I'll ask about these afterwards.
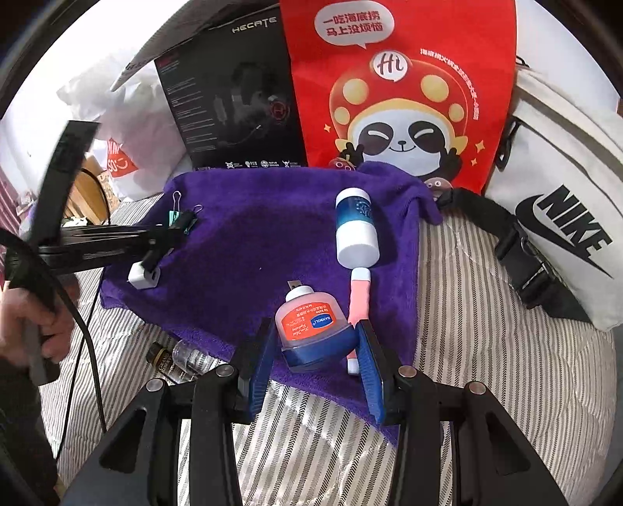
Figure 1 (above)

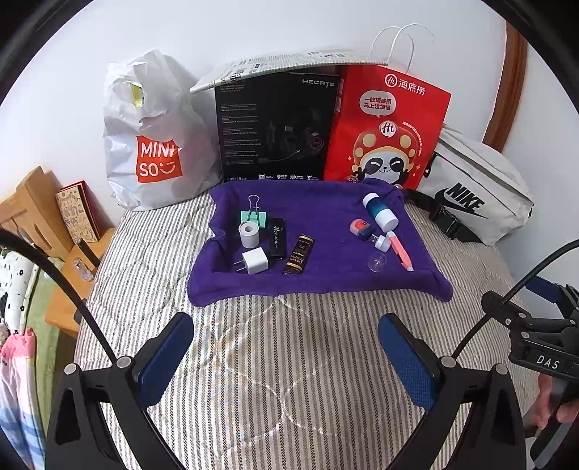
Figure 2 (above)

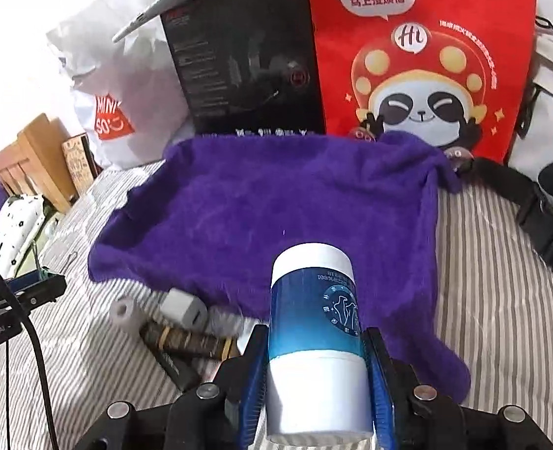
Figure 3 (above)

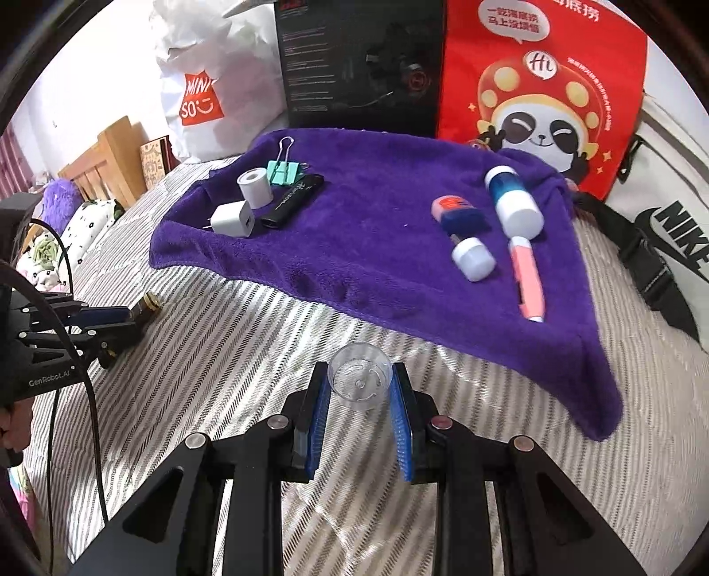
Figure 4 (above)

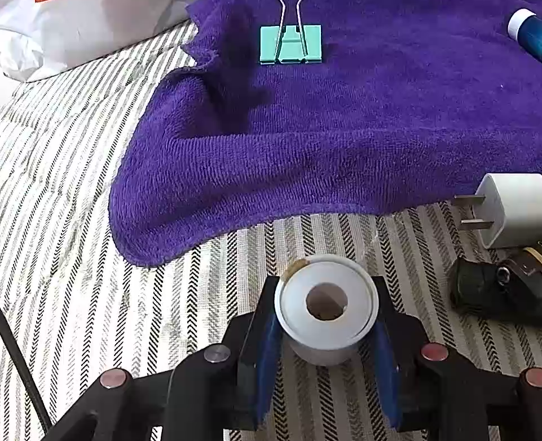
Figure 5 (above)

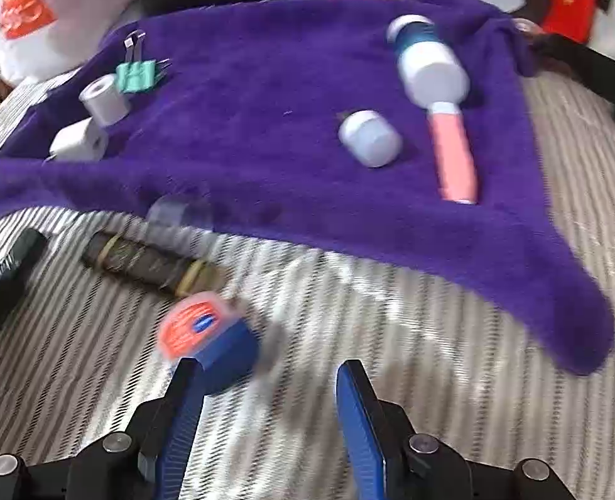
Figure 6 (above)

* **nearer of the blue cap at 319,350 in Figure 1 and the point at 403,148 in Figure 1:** The blue cap at 319,350 in Figure 1.
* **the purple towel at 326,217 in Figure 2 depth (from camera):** 15.3in.
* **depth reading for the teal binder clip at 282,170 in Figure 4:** 10.1in.
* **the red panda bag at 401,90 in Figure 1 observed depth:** 6.9in.
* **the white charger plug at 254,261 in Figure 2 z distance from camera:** 11.6in.
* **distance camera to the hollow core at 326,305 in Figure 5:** 4.1in.
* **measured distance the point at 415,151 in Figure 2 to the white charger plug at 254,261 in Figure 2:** 15.4in.
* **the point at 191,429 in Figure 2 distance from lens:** 6.9in.
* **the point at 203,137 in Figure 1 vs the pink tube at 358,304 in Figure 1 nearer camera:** The pink tube at 358,304 in Figure 1.
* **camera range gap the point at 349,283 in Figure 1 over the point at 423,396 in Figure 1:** 5.6in.
